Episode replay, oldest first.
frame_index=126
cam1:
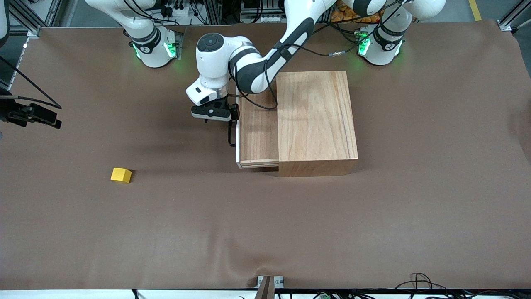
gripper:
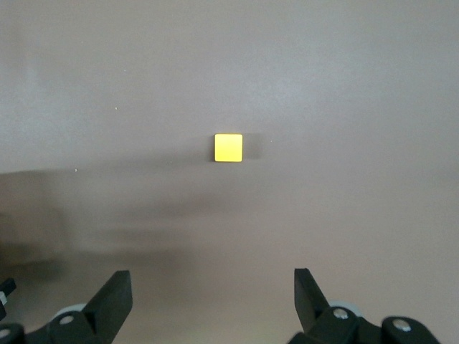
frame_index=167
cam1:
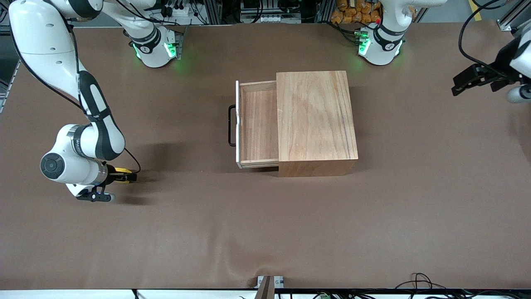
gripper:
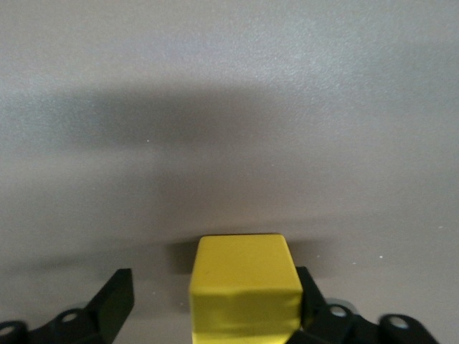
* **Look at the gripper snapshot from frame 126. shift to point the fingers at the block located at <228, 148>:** right 9mm; up 64mm
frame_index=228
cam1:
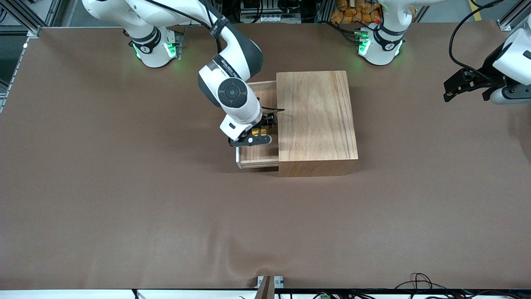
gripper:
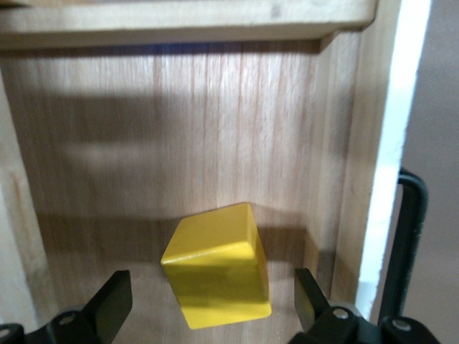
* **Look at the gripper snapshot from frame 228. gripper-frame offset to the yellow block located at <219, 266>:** right 4mm; up 14mm; back 20mm
